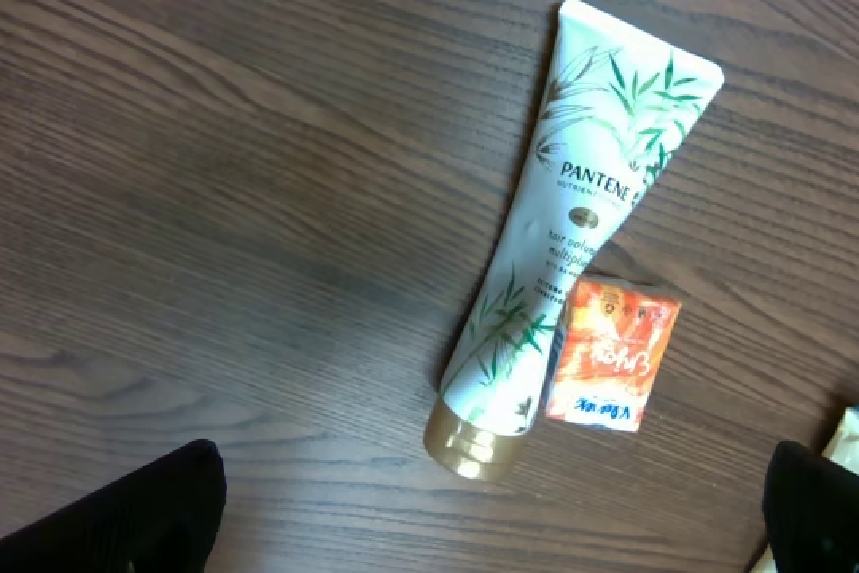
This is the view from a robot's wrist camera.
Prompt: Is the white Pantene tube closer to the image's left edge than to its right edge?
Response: no

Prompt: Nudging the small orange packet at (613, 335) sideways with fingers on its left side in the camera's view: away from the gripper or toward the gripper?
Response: away from the gripper

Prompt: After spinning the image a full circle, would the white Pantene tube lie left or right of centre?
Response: right

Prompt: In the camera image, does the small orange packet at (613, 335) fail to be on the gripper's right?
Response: no

